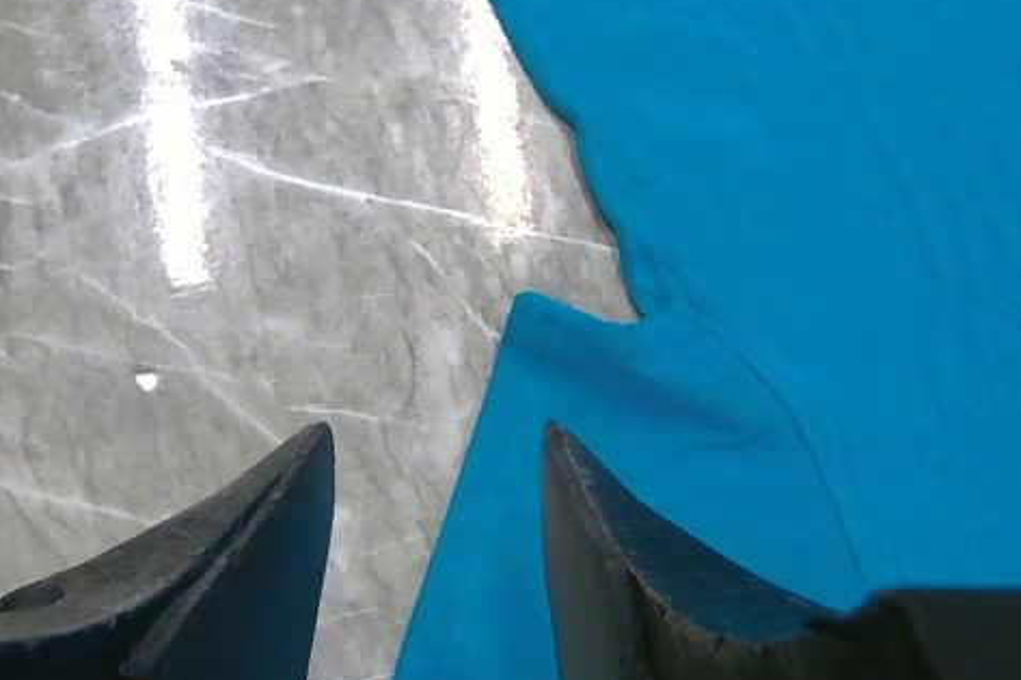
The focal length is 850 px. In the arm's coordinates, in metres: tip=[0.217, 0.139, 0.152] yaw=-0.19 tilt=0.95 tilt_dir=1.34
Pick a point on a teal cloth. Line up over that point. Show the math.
Teal cloth: pixel (832, 55)
Where the gripper would land: (426, 429)
Offset right in the image ≈ 0.146 m
Offset up in the image ≈ 0.136 m
Image right, in the arm's axes = (cos(yaw), sin(yaw)) = (cos(-0.19), sin(-0.19)) = (0.982, -0.189)
Image up, in the arm's axes = (-sin(yaw), cos(yaw)) = (0.189, 0.982)
Move = offset right × image right + offset up × image up = 0.146 × (0.982, -0.189) + 0.136 × (0.189, 0.982) = (0.169, 0.106) m
Goal = tip + move = (0.217, 0.139) + (0.169, 0.106) = (0.386, 0.245) m
Distance to move = √(0.169² + 0.106²) = 0.199 m
Already lined up (within 0.02 m)? 0.199 ≥ 0.02, so no
